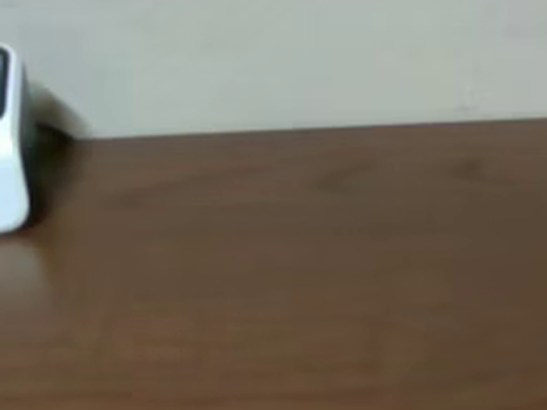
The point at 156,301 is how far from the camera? That's 42.1cm.
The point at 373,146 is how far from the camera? That's 56.9cm.
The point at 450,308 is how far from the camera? That's 39.7cm.
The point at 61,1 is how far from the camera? That's 57.1cm.
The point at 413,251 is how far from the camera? That's 44.5cm.
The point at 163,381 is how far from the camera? That's 36.5cm.
